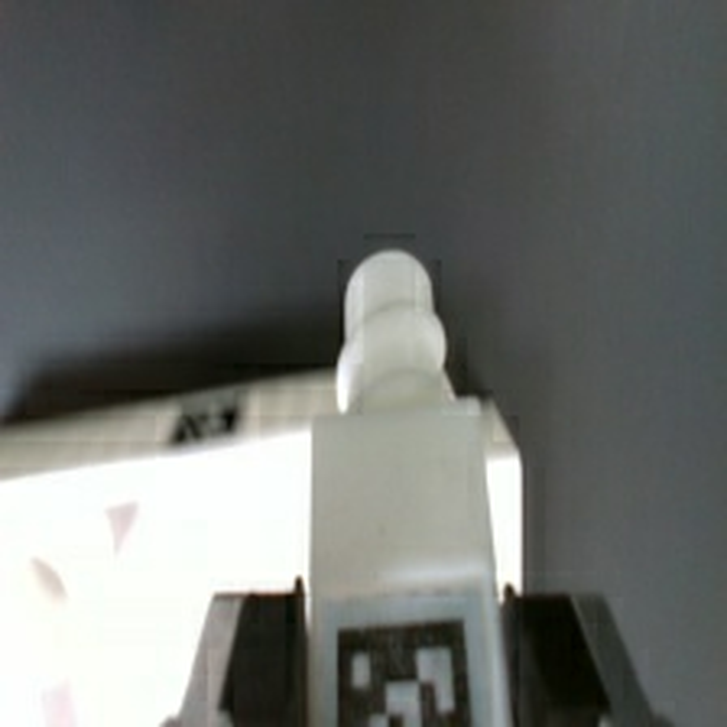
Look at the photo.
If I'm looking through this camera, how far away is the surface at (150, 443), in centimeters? Approximately 17.2 cm.
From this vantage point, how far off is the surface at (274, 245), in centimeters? Around 17.6 cm.
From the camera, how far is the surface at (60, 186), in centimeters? Its depth is about 17.0 cm.
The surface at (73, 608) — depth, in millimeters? Close to 182 mm.
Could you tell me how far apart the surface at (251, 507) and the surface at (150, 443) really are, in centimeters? About 3.6 cm.
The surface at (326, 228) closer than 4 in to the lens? no
